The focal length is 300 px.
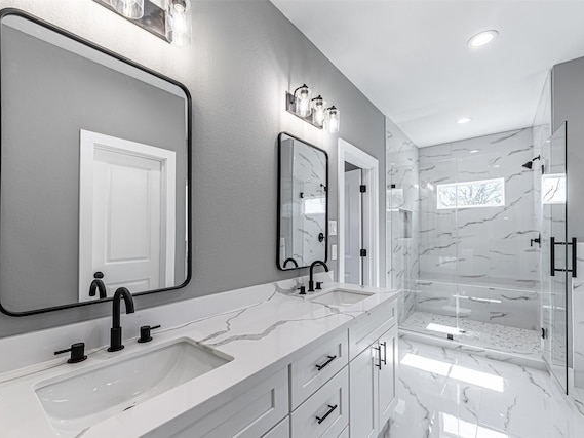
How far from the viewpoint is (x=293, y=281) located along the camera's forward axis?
1877 millimetres

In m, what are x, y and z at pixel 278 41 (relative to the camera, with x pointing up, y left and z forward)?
(1.08, 0.08, 1.80)

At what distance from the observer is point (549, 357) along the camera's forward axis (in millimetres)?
2624

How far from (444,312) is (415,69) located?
315cm

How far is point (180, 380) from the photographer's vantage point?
947 millimetres

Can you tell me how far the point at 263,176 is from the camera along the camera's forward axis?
1649 millimetres

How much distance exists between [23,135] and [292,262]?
1.37 m

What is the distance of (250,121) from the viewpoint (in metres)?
1.57

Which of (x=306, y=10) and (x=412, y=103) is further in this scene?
(x=412, y=103)

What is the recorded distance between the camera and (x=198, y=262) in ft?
4.21

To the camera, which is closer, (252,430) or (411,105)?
(252,430)

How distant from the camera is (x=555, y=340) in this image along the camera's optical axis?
2442mm

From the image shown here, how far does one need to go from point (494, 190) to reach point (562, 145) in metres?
2.03

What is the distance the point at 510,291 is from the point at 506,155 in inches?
70.4

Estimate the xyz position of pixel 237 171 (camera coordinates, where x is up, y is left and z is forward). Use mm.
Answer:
(237, 273, 1485)

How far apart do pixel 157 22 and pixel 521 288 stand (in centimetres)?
462

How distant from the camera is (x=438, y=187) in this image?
4.25 m

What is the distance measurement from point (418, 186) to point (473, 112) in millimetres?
1358

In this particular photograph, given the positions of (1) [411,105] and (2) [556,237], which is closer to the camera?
(2) [556,237]

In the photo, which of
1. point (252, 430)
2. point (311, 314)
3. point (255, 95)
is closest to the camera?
point (252, 430)

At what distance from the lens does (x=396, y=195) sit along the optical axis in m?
3.63

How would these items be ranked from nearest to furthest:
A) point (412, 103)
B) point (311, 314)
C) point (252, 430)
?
point (252, 430) < point (311, 314) < point (412, 103)

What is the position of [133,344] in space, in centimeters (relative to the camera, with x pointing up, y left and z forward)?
(-42, 53, 98)
